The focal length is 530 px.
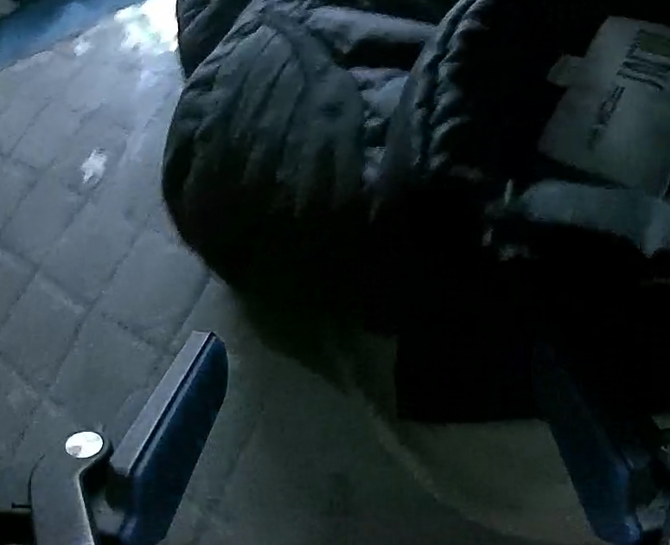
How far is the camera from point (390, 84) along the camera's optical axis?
20.0 centimetres

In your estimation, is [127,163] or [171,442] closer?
[171,442]

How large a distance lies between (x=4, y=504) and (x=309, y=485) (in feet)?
0.547

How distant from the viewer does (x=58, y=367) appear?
0.864 feet

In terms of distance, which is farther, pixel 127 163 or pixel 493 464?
pixel 127 163

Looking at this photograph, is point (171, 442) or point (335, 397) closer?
point (171, 442)

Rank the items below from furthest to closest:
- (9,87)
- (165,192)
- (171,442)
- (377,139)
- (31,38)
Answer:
(31,38) > (9,87) > (165,192) > (377,139) > (171,442)

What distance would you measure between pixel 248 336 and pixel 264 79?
12.0 cm

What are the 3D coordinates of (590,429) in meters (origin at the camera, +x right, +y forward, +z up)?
(0.040, 0.076, -0.026)

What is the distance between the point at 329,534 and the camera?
0.204 m

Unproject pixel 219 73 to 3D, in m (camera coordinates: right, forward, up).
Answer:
(-0.053, 0.223, 0.087)

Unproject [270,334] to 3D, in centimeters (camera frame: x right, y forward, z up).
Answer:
(-3.1, 25.4, -3.0)

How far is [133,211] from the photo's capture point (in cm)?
30.7

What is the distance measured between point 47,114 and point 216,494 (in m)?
0.323

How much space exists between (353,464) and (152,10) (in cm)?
41.5

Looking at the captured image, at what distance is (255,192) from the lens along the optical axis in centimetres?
19.6

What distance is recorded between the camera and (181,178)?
220 millimetres

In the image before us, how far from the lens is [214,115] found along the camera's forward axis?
20.8 centimetres

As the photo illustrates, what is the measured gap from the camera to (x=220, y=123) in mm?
206

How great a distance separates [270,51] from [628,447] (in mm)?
205

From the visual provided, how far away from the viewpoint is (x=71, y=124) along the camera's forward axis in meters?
0.361

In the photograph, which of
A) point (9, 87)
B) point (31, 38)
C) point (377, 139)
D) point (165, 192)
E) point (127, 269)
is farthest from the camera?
point (31, 38)

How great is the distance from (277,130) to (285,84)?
0.078 ft
